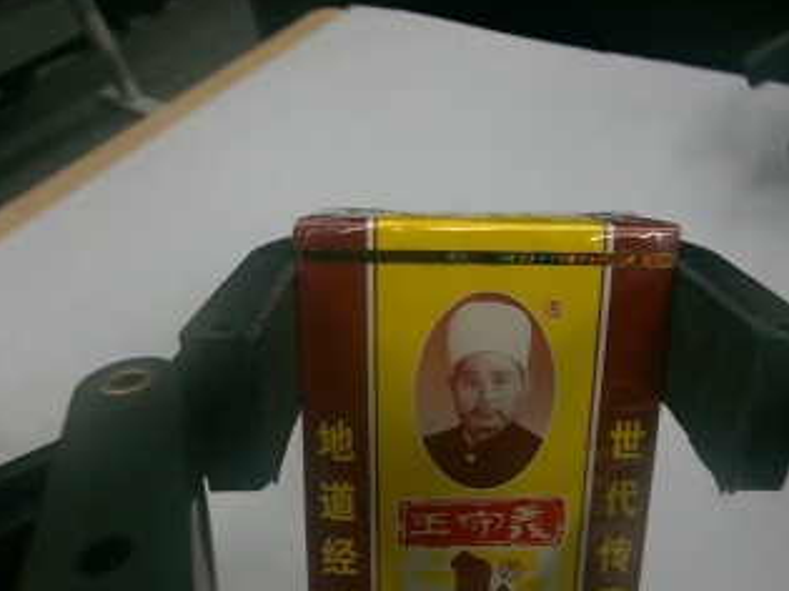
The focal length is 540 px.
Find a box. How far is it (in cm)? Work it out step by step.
Pixel: (487, 319)
Endpoints: (304, 400), (657, 400)
Size in the image = 657 − 304 = 353 px
Physical size ≈ 6.0 cm
Distance from the camera = focal length × physical size ÷ size in the image = 540 × 6.0 ÷ 353 = 9.2 cm
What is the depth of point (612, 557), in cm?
9.8
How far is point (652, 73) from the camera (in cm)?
46.4
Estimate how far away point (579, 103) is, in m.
0.438
